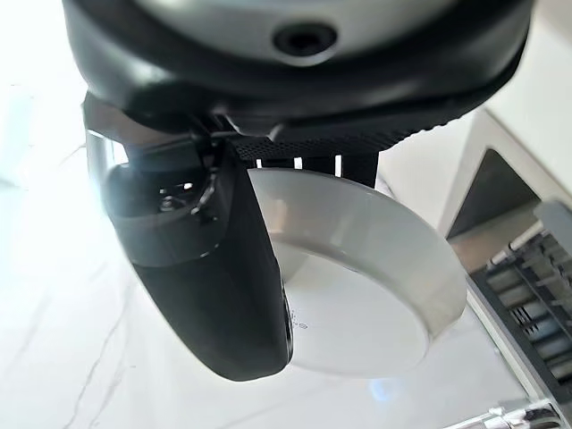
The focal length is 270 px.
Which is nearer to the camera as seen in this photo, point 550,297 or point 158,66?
point 158,66

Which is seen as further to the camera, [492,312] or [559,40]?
[492,312]

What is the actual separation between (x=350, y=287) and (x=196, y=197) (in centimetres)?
10.1

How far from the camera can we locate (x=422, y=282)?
13.2 centimetres

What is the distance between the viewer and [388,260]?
125mm

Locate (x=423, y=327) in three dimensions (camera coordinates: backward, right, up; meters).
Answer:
(-0.139, 0.071, -0.053)

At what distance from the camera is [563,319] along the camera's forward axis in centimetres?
35.2

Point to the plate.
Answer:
[357, 285]

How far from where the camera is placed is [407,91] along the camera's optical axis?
0.048 metres

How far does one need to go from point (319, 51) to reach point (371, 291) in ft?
0.363

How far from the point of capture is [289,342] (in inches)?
3.75

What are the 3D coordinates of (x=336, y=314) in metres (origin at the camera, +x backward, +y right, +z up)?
(-0.153, 0.029, -0.051)

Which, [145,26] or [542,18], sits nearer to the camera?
[145,26]

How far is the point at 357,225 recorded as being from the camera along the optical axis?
0.405 ft

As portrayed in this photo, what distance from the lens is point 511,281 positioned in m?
0.391

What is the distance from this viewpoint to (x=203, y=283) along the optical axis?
0.057 m

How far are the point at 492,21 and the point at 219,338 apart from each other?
8.0cm

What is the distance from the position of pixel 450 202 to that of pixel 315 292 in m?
0.258
